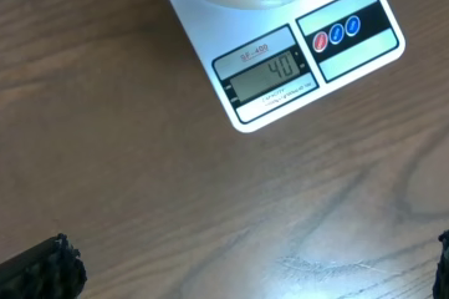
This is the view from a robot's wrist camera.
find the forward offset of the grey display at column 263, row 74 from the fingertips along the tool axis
22.7 cm along the approach axis.

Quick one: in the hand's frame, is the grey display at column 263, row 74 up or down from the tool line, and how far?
Shift 3.0 cm down.

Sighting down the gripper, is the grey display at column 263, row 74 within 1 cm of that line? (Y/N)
N.

